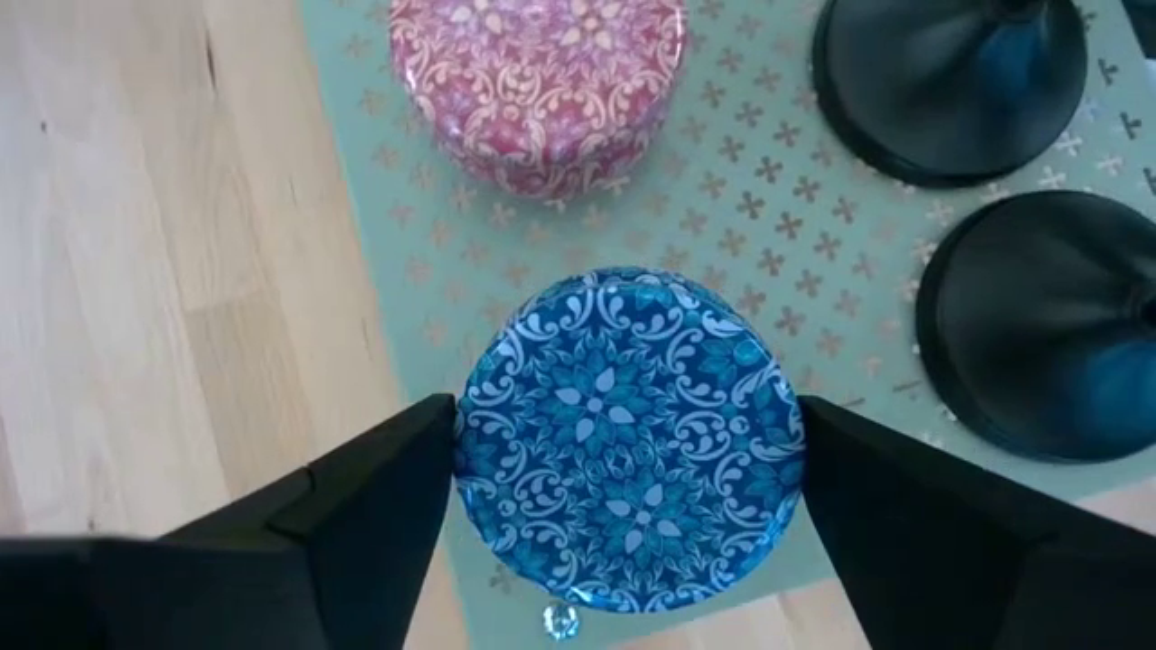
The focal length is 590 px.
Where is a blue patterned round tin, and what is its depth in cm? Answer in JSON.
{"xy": [629, 434], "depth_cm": 9.7}
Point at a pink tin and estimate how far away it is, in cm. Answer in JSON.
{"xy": [539, 82], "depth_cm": 11.5}
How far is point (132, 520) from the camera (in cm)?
27.2
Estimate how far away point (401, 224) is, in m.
0.15
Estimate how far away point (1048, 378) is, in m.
0.14
